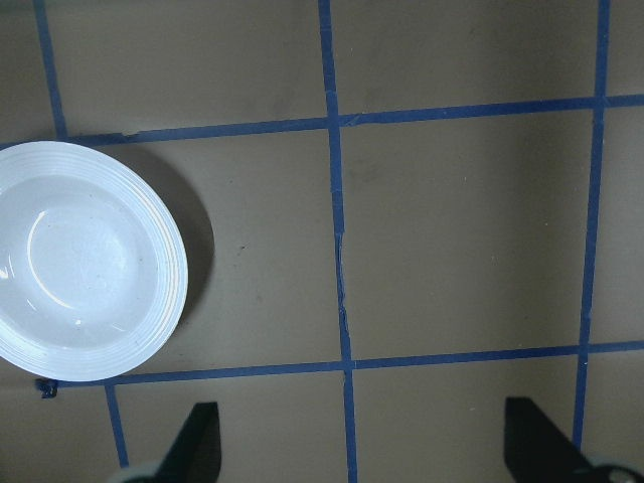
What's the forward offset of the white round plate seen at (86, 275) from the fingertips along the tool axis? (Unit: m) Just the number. 0.282
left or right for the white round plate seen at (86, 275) left
